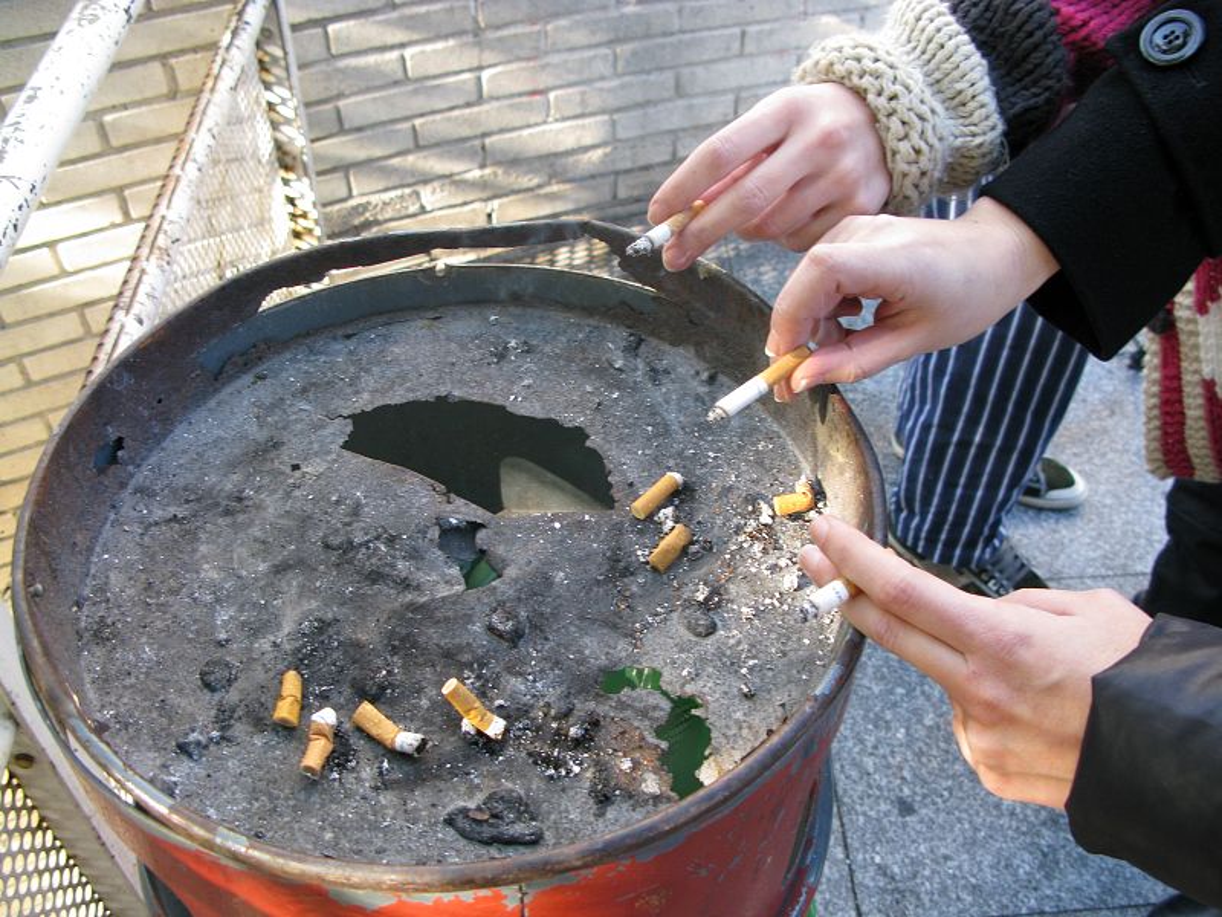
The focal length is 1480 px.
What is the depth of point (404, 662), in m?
0.75
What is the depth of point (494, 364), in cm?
91.3
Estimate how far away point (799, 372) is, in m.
0.77
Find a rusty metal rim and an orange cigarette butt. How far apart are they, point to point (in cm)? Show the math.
Rusty metal rim: at (393, 874), depth ≈ 60.6 cm
Orange cigarette butt: at (385, 729), depth ≈ 70.8 cm
Difference across the image ≈ 4.5 cm
Depth difference = 70.8 − 60.6 = 10.2 cm
Total distance = √(difference across the image² + depth difference²) = √(4.5² + 10.2²) = 11.1 cm
